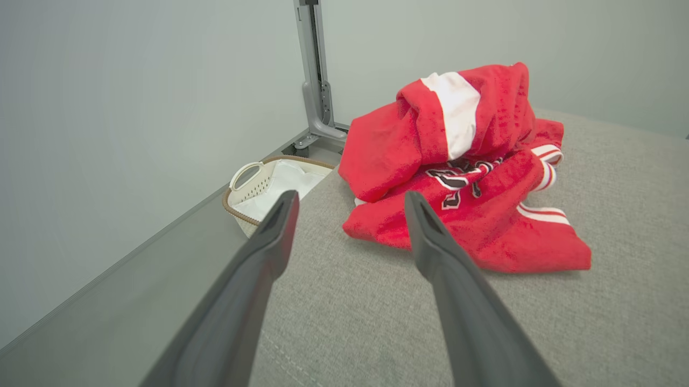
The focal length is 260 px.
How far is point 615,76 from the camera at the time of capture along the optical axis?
0.517 meters

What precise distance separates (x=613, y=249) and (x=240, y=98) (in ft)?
2.468

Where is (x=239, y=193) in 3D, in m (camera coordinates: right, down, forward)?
(-0.258, 0.019, 0.647)

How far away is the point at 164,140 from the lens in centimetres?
57.4

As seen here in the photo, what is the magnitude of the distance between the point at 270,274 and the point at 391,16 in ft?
2.615

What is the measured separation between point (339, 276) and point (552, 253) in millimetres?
155

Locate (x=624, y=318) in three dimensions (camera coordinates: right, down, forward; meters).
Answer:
(0.183, 0.087, 0.160)

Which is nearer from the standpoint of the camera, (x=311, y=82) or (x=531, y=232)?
(x=531, y=232)

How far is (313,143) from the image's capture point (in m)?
1.003

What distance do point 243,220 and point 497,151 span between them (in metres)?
0.493

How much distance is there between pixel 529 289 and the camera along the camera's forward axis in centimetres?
18.3

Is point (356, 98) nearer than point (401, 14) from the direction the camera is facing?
No

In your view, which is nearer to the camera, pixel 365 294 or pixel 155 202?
pixel 365 294

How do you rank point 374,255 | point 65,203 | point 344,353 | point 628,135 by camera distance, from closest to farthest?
point 344,353 < point 374,255 < point 628,135 < point 65,203

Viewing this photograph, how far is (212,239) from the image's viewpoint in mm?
660

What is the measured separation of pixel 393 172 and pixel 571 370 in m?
0.169

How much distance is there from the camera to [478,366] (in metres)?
0.054

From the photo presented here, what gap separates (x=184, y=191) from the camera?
0.650 metres

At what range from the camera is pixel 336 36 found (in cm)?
81.2

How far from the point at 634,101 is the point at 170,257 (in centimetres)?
109.4

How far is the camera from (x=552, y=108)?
0.610 meters

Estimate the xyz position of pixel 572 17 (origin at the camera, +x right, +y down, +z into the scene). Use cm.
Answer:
(46.3, -34.3, 50.6)

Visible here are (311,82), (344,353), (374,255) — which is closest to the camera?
(344,353)
